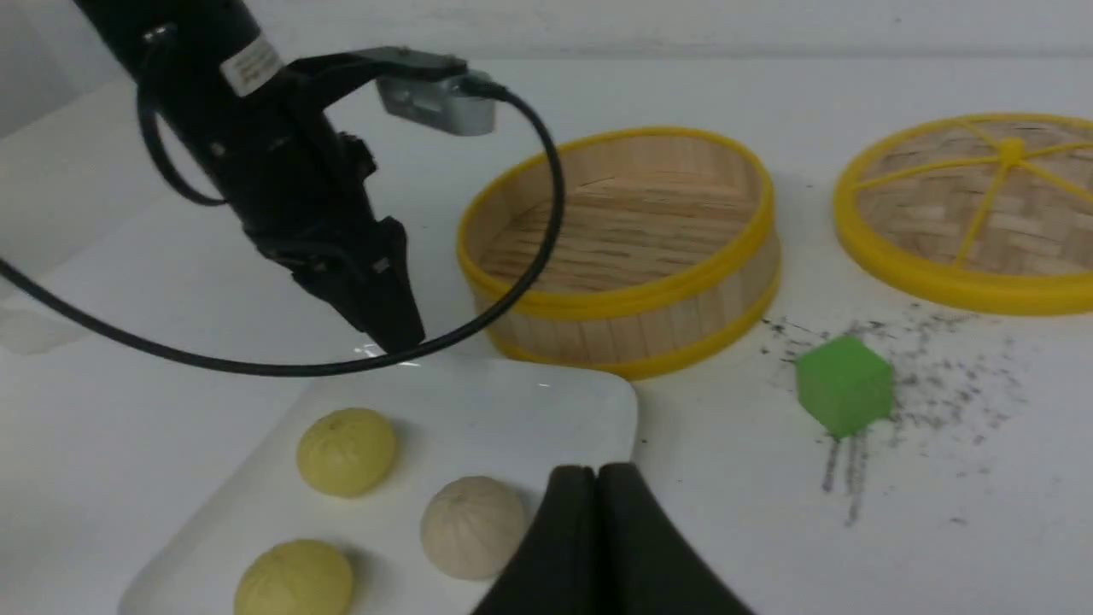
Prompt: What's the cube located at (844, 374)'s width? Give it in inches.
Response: 1.9

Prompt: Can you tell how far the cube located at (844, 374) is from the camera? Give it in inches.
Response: 15.5

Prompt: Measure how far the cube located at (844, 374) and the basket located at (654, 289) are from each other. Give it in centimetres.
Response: 11.0

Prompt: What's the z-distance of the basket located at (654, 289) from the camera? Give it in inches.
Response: 17.2

